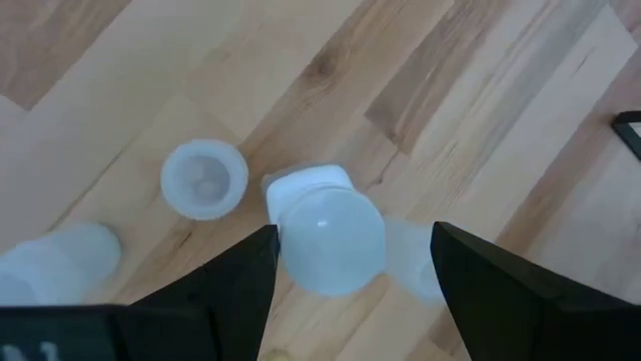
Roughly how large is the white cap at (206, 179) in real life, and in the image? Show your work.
Actual size ≈ 3.2 cm
Endpoints: (161, 179), (247, 179)
Apparent size = 247 − 161 = 86 px
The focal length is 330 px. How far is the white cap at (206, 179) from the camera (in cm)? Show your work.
Distance from the camera = focal length × actual size ÷ apparent size = 330 × 3.2 ÷ 86 = 12.3 cm
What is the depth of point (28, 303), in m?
0.113
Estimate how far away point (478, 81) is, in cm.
21.8
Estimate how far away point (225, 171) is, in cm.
12.7
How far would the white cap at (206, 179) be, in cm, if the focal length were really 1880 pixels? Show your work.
Distance from the camera = focal length × actual size ÷ apparent size = 1880 × 3.2 ÷ 86 = 70.0 cm
